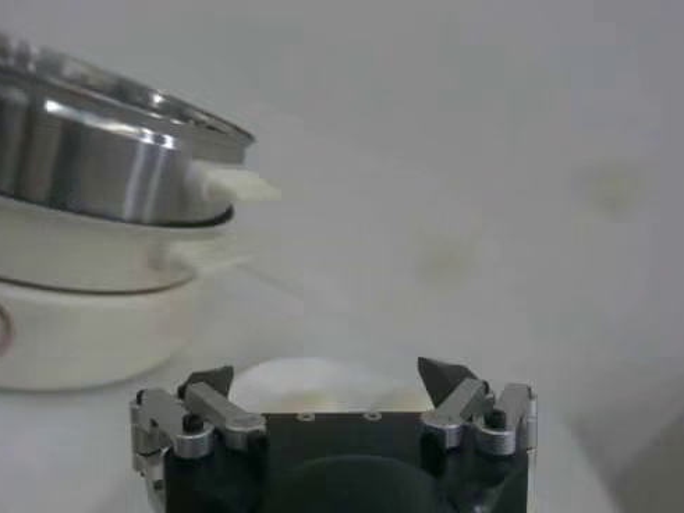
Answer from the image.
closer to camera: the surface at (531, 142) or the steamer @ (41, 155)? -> The steamer @ (41, 155)
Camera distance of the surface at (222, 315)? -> About 54.8cm
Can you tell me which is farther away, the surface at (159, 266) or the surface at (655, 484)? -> The surface at (655, 484)
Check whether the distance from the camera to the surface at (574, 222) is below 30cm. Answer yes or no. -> No
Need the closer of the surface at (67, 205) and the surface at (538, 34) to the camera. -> The surface at (67, 205)
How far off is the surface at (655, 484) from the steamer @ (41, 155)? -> About 83.2cm
